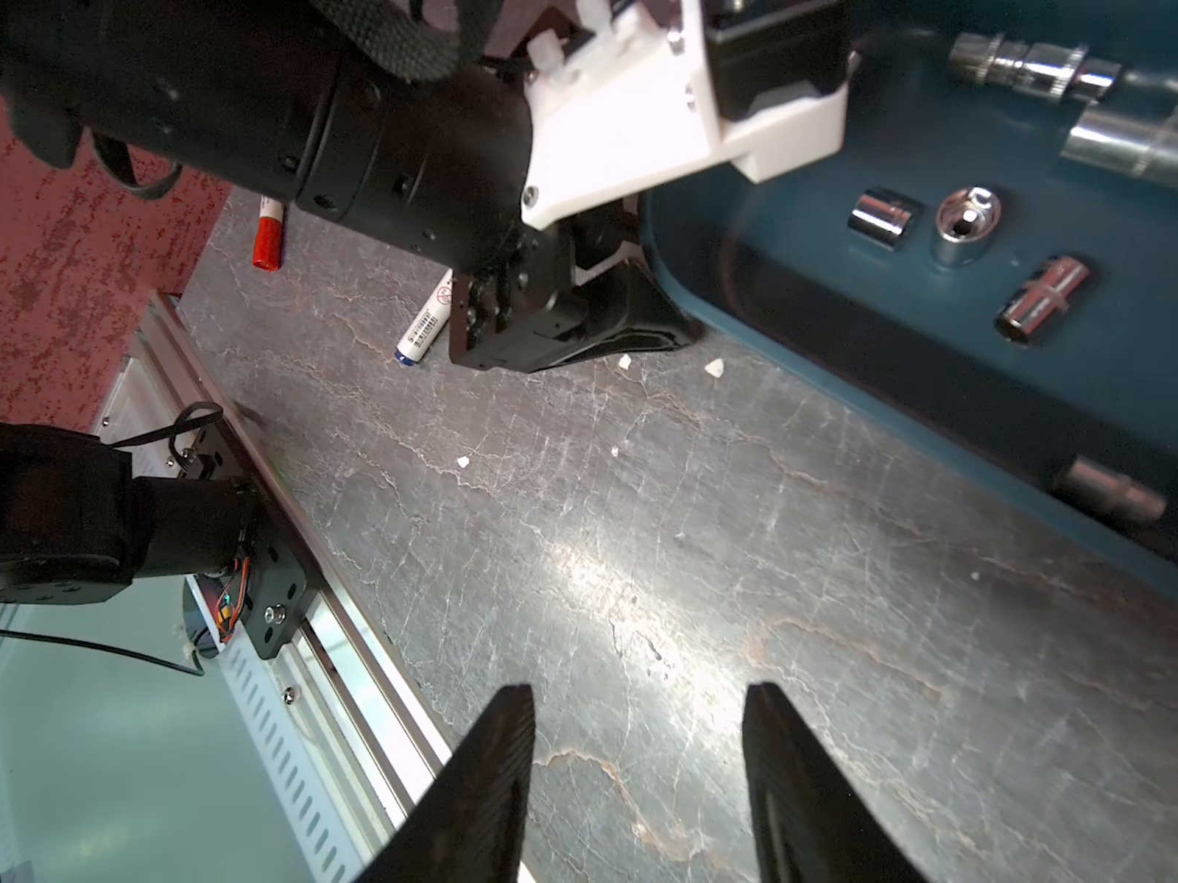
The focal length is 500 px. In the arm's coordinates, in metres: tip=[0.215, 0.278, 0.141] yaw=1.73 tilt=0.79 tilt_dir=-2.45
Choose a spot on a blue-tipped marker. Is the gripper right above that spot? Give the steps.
Blue-tipped marker: at (427, 321)
Spot straight below the gripper: (772, 623)
Error right in the image ≈ -0.201 m
Error up in the image ≈ 0.155 m
Image right, in the arm's axes = (cos(yaw), sin(yaw)) = (cos(1.73), sin(1.73)) = (-0.159, 0.987)
Image up, in the arm's axes = (-sin(yaw), cos(yaw)) = (-0.987, -0.159)
Move = error right × image right + error up × image up = -0.201 × (-0.159, 0.987) + 0.155 × (-0.987, -0.159) = (-0.121, -0.223) m
New position = tip + move = (0.215, 0.278) + (-0.121, -0.223) = (0.094, 0.055) m
Length of the move = √((-0.121)² + (-0.223)²) = 0.254 m
Lined up (within 0.02 m)? 0.254 ≥ 0.02, so no
